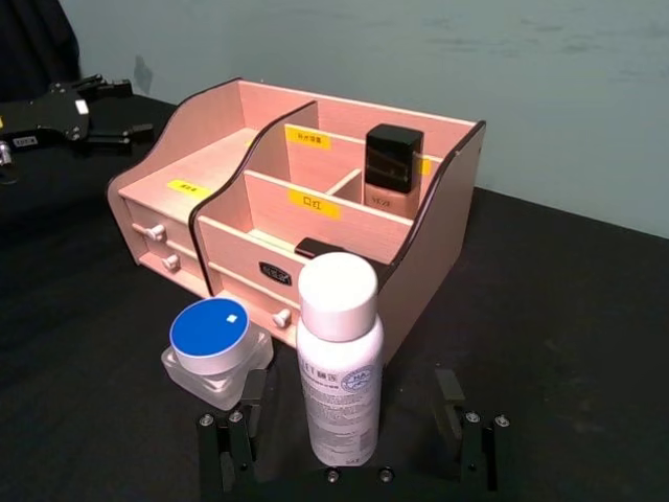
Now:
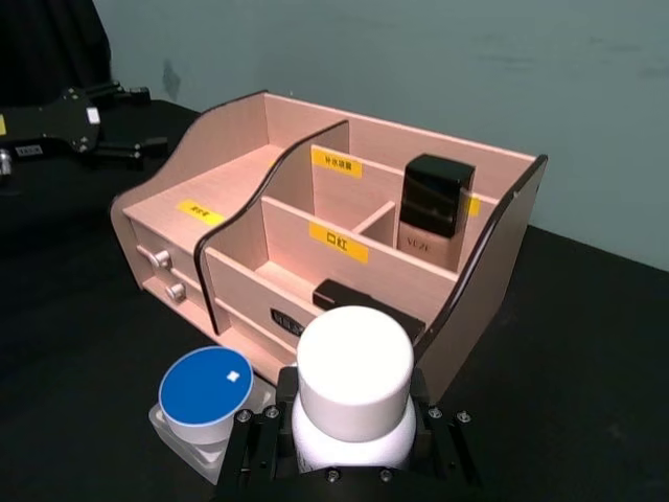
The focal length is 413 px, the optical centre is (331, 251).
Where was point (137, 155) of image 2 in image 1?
[126, 141]
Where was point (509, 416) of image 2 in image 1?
[465, 341]
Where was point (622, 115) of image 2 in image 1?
[553, 86]
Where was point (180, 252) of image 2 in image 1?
[174, 223]
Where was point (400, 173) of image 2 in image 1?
[362, 142]
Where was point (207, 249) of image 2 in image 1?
[200, 217]
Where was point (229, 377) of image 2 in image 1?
[228, 319]
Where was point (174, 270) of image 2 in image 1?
[169, 242]
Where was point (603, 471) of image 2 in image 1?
[539, 374]
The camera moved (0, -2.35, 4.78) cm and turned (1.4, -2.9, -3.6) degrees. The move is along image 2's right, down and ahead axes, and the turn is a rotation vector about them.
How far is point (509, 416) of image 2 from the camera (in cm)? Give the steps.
In image 1: (465, 341)
Lens distortion: small
Corrected for the turn = (465, 341) rotated by (-1.4, 2.9, 3.6) degrees = (483, 362)
Shift in y = 362 − 416 = -54 px
Pixels from centre = 362 − 251 = 111 px
Depth = (focal length × move down − pixels from centre × move ahead) / shift = (413 × (-2.35) − 111 × 4.78) / (-54) = (-970.55 − 530.58) / (-54) = -1501.13 / (-54) = 27.8 cm
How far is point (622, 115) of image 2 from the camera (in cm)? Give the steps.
In image 1: (553, 86)
Lens distortion: small
Corrected for the turn = (553, 86) rotated by (-1.4, 2.9, 3.6) degrees = (588, 108)
Shift in x = 588 − 622 = -34 px
Pixels from centre = 588 − 331 = 257 px
Depth = (focal length × move right − pixels from centre × move ahead) / shift = (413 × 0 − 257 × 4.78) / (-34) = (0 − 1228.46) / (-34) = -1228.46 / (-34) = 36.1 cm
